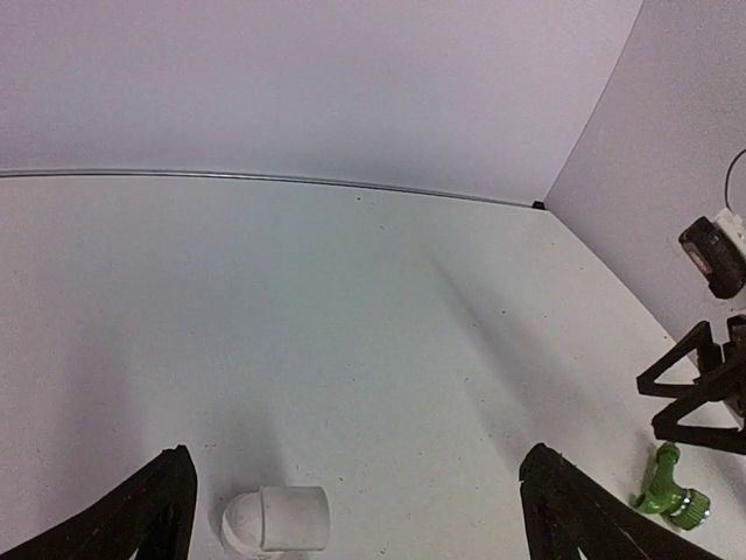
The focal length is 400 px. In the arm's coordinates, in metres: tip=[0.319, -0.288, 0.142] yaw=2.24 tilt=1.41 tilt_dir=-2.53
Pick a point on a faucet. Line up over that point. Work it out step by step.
Faucet: at (670, 496)
Going straight down, the gripper lands at: (291, 553)
Offset right in the image: about 0.341 m
Offset up in the image: about 0.038 m
Image right, in the arm's axes = (cos(yaw), sin(yaw)) = (cos(2.24), sin(2.24)) = (-0.620, 0.784)
Image up, in the arm's axes = (-sin(yaw), cos(yaw)) = (-0.784, -0.620)
Move = offset right * image right + offset up * image up = 0.341 * (-0.620, 0.784) + 0.038 * (-0.784, -0.620) = (-0.241, 0.244) m
Goal = tip + move = (0.319, -0.288) + (-0.241, 0.244) = (0.078, -0.044) m
Distance to move = sqrt((-0.241)^2 + 0.244^2) = 0.343 m
Lined up already (within 0.02 m)? 0.343 >= 0.02, so no
